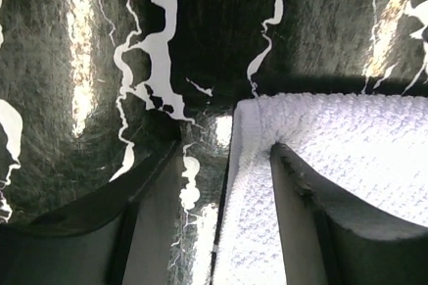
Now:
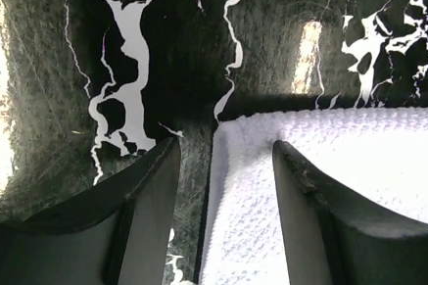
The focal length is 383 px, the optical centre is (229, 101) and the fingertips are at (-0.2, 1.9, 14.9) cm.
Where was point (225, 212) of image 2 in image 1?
[241, 189]
